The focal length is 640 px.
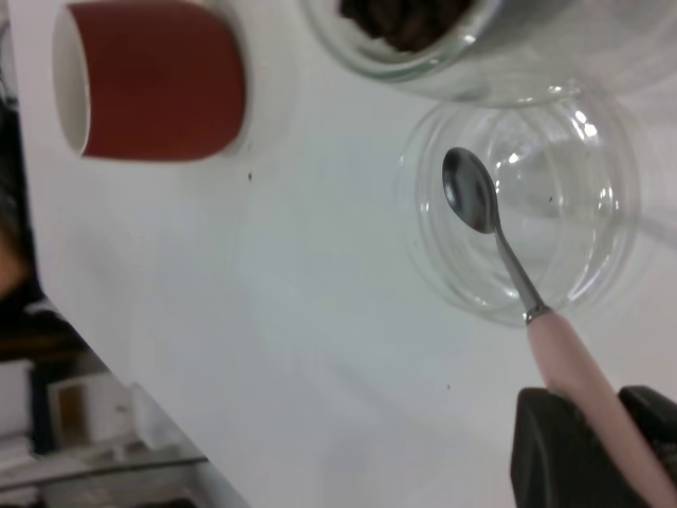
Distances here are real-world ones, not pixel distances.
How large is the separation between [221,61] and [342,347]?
0.171 m

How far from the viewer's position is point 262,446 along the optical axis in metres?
0.437

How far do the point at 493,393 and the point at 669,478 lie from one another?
0.494 ft

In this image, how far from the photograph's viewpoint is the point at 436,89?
25.3 cm

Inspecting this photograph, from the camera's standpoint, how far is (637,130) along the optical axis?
19.1 cm

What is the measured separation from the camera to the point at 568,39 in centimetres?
20.4

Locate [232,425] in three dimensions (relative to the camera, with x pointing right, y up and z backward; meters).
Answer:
(-0.074, -0.122, -0.473)

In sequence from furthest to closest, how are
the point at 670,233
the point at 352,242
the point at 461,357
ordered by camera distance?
1. the point at 352,242
2. the point at 461,357
3. the point at 670,233

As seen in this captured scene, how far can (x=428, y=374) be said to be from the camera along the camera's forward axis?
0.287m

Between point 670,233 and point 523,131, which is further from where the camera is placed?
point 523,131

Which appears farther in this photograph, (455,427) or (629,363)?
(455,427)

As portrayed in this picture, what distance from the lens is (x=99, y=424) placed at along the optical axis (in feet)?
9.938

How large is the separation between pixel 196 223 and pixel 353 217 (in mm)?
190

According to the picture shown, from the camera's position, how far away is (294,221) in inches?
14.03

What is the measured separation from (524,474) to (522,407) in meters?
0.012

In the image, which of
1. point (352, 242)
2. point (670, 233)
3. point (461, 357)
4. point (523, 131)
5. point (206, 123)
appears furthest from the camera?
point (206, 123)

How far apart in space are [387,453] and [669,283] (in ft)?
0.570

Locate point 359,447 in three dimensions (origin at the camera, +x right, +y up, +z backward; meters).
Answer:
(0.014, -0.100, -0.343)

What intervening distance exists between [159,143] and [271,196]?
68 mm

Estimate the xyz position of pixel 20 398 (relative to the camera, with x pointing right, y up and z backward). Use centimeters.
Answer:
(-150.6, -67.1, -313.6)

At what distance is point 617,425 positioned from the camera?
4.51 inches

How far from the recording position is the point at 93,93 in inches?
12.55
